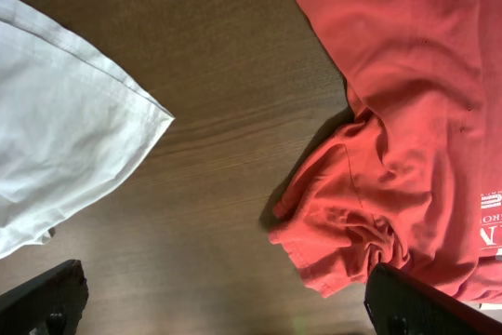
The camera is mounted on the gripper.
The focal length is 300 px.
In the left-right direction, how far is the white cloth near column 49, row 125 from the fingers? Roughly is fine. Left 19cm.
If we only count the gripper's forward direction, how far is the white cloth near column 49, row 125 from the fingertips? Roughly is fine. 24cm.
What forward advance puts the fingertips level with the red T-shirt near column 402, row 196? Roughly is fine. 19cm.
In the left-right direction, how far is the red T-shirt near column 402, row 196 from the fingers? Roughly is fine. Right 18cm.
